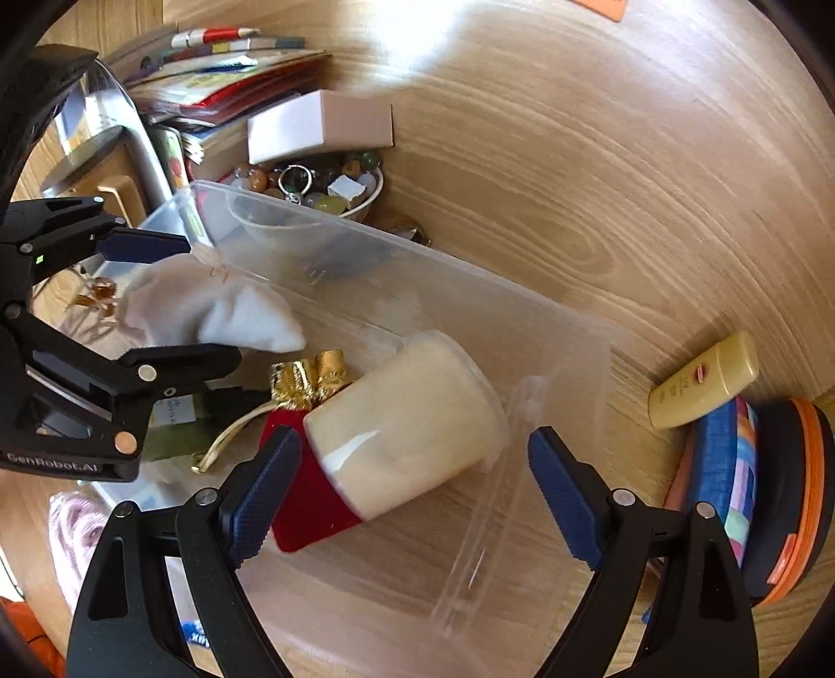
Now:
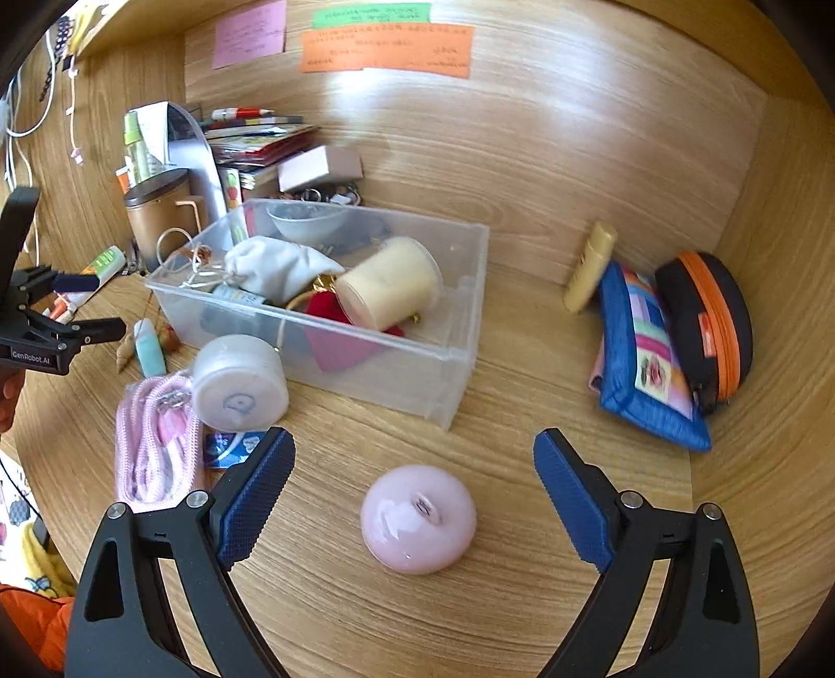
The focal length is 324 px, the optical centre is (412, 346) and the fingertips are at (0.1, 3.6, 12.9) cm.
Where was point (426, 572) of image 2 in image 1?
out of view
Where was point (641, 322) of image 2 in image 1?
[735, 511]
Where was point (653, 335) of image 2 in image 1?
[738, 535]
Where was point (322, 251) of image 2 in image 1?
[301, 280]
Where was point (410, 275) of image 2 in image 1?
[441, 444]
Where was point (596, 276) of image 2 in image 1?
[710, 408]
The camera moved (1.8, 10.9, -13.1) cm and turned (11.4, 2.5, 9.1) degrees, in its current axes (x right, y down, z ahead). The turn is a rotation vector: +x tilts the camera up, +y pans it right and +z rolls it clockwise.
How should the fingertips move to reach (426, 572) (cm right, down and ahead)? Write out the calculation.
In image 1: out of view, so can't triangulate
Depth ≈ 13.5 cm
Right of the camera ≈ 0.7 cm
Down from the camera ≈ 11.5 cm
Offset = (right, down, depth) - fingertips = (0.7, 11.5, 13.5) - (0.1, 3.6, 12.9) = (0.6, 7.9, 0.6) cm
If I closed now, would that point be between the fingertips? no
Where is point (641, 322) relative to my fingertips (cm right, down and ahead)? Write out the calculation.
In image 1: (735, 511)
Lens distortion: too large to triangulate
Depth ≈ 21.9 cm
Right of the camera ≈ 19.0 cm
Down from the camera ≈ -2.1 cm
Offset = (right, down, depth) - fingertips = (19.0, -2.1, 21.9) - (0.1, 3.6, 12.9) = (18.9, -5.7, 9.0) cm
If I closed now, would that point be between the fingertips? no
